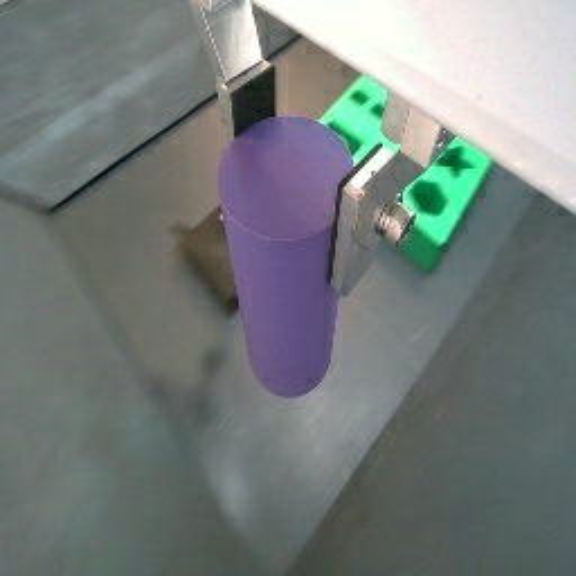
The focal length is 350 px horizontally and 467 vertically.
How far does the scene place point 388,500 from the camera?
0.325m

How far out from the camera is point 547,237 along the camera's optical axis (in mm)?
456

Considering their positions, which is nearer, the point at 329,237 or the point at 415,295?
the point at 329,237

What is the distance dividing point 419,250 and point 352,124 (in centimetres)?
17.9

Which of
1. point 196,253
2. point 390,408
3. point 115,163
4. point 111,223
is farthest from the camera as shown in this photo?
point 115,163

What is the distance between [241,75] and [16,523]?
288 mm

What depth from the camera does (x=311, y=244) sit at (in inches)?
4.56

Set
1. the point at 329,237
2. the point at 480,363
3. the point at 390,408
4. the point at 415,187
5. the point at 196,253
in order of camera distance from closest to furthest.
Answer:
the point at 329,237 → the point at 480,363 → the point at 390,408 → the point at 196,253 → the point at 415,187

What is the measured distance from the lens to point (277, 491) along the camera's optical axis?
37.3 centimetres

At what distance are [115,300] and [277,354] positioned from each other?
0.383 metres

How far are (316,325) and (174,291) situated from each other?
36.3 centimetres

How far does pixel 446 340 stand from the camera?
0.438 meters

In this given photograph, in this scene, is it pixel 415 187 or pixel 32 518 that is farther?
pixel 415 187

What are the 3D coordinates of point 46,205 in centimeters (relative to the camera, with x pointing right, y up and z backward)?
(-35.6, 9.3, -52.6)

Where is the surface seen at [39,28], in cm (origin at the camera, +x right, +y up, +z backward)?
(-35.3, 28.5, -50.8)

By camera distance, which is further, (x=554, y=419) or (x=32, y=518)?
(x=554, y=419)

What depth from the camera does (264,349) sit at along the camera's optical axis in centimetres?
15.8

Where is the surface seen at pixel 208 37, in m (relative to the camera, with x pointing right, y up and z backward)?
(-0.026, 0.066, -0.122)

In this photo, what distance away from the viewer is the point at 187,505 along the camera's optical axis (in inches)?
13.28

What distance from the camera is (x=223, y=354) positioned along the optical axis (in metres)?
0.438

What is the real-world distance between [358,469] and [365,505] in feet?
0.128

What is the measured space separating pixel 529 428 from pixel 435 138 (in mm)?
292

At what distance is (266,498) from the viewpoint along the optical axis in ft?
1.215
